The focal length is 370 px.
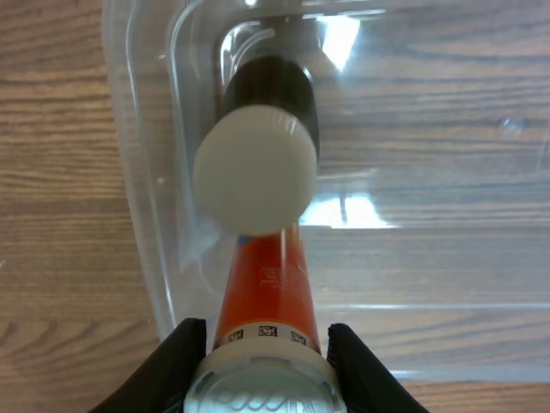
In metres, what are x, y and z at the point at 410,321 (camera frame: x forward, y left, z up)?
(0.245, -0.088, -0.075)

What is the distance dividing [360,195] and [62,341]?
0.23 metres

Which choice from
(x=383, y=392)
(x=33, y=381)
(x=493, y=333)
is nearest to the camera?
(x=383, y=392)

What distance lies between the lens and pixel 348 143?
0.20 meters

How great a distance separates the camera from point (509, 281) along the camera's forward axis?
0.23 meters

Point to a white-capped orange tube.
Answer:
(264,275)

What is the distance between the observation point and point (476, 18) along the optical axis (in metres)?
0.17

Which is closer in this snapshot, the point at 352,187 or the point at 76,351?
the point at 352,187

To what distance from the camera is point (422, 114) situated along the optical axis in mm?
193

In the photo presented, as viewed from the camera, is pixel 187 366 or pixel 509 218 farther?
pixel 509 218

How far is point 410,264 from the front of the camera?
0.23 metres

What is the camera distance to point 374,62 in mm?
183

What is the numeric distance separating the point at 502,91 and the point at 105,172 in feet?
0.70

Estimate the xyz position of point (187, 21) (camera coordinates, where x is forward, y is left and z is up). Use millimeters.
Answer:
(178, 42, 89)

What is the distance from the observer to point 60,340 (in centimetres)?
26.0

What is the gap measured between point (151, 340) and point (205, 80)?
17.9 centimetres

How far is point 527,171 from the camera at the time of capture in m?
0.20

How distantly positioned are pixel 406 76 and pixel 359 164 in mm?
49
